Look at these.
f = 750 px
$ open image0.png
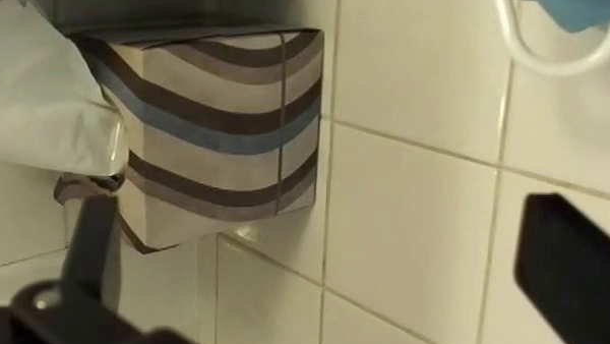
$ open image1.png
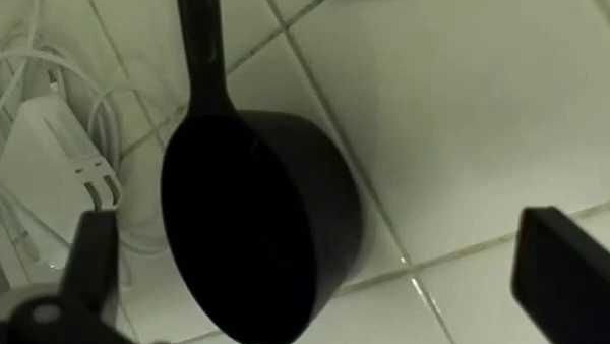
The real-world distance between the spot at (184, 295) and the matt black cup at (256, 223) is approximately 4.9 inches.
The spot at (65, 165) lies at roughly 15.5 inches from the camera.
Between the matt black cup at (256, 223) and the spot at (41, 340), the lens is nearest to the spot at (41, 340).
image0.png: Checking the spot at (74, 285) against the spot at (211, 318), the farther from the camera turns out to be the spot at (211, 318).
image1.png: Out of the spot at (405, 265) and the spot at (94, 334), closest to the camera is the spot at (94, 334).
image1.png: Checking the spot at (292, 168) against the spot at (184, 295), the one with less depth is the spot at (292, 168).
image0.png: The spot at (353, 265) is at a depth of 18.3 inches.
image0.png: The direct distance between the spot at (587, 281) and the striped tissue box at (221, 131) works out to 10.8 inches.
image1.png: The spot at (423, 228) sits 11.6 inches from the camera.
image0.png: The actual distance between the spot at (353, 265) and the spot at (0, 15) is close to 9.9 inches.
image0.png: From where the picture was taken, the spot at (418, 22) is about 15.7 inches away.
